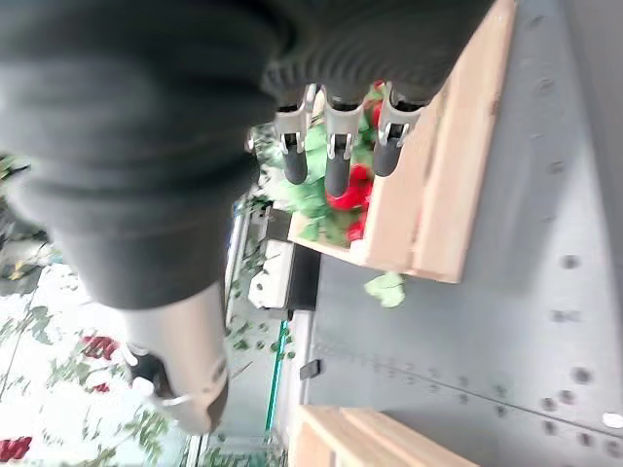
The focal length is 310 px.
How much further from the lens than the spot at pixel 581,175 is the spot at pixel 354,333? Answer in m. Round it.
0.32 m
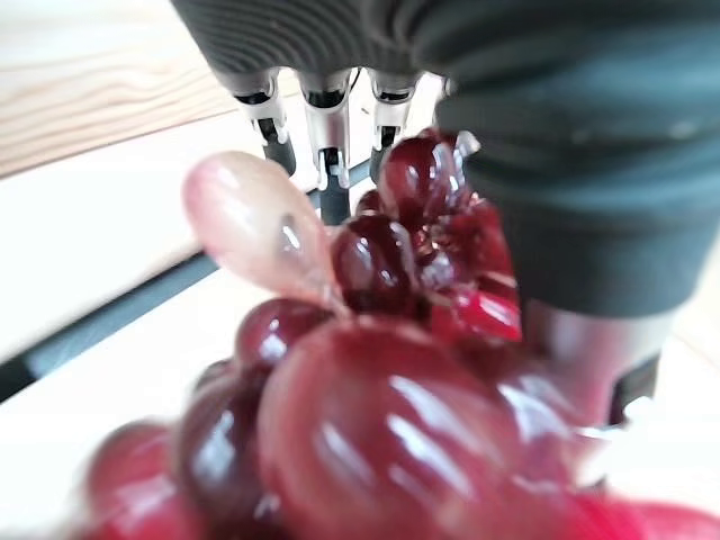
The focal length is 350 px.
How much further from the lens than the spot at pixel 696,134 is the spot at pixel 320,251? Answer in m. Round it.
0.05 m
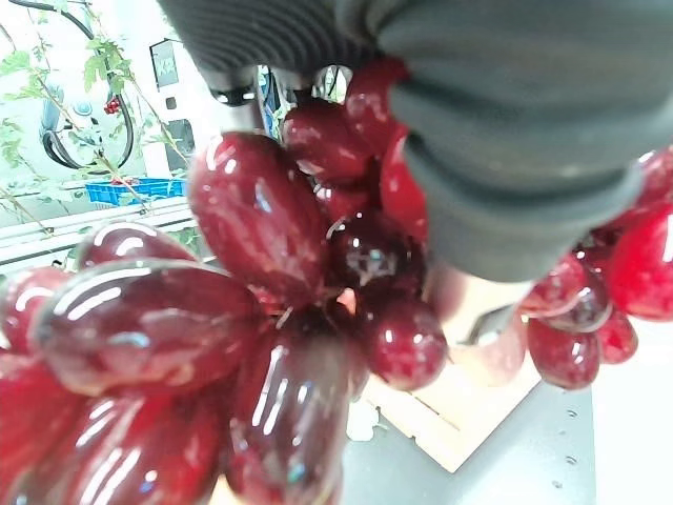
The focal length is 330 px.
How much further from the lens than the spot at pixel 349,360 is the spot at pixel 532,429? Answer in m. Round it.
0.35 m
